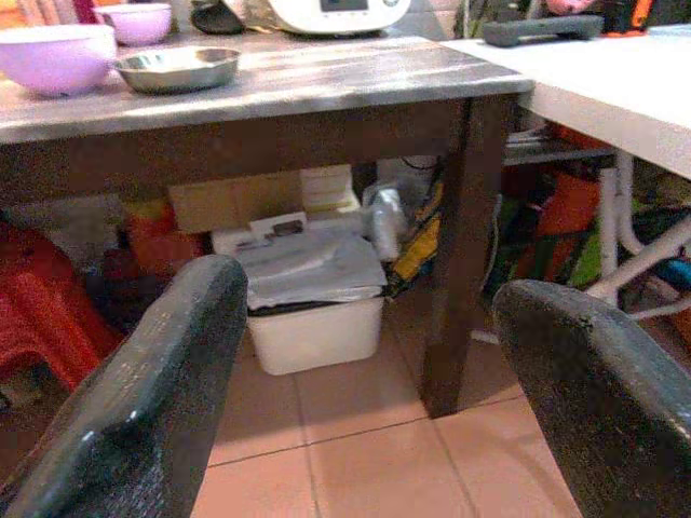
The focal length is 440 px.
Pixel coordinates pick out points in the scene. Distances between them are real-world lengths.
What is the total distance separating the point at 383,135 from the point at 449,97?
0.09 meters

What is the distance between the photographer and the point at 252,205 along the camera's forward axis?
1.04 metres

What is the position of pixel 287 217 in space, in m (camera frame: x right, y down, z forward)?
(-0.143, -0.093, 1.020)

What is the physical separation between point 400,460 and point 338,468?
4.88 inches

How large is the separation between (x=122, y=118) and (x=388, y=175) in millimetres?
857

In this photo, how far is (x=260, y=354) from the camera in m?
1.01

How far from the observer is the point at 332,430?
0.94m

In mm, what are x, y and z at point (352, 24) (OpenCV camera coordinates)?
(5, -419, 785)

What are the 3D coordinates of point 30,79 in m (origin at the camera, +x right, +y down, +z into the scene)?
(-0.351, -0.196, 0.481)

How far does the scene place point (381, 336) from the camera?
1.16 m

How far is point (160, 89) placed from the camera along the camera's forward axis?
1.604 feet

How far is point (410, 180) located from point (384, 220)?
174 millimetres

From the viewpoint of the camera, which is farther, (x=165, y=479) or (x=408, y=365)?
(x=408, y=365)

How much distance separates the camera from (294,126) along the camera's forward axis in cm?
50.2

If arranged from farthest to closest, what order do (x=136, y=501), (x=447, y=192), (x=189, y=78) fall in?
1. (x=447, y=192)
2. (x=189, y=78)
3. (x=136, y=501)

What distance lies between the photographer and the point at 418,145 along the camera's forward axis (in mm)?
561

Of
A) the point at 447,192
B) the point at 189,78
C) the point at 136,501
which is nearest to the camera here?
the point at 136,501

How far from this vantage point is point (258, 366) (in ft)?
3.56

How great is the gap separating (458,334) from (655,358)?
772 millimetres

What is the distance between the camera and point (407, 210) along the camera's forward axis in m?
1.16

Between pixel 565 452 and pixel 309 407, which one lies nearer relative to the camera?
pixel 565 452

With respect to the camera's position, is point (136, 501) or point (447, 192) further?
point (447, 192)

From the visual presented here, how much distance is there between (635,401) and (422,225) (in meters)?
0.97
